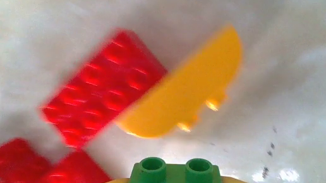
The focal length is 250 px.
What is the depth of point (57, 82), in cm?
14.7
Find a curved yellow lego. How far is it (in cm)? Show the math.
Position in the image: (189, 88)
Opposite edges: (138, 136), (241, 51)
Size in pixels = √((241 - 138)² + (136 - 51)²) = 134 px
True size ≈ 5.6 cm
Distance from the camera = focal length × true size / size in pixels = 250 × 5.6 / 134 = 10.4 cm
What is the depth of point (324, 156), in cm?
13.0
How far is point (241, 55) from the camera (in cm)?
9.7
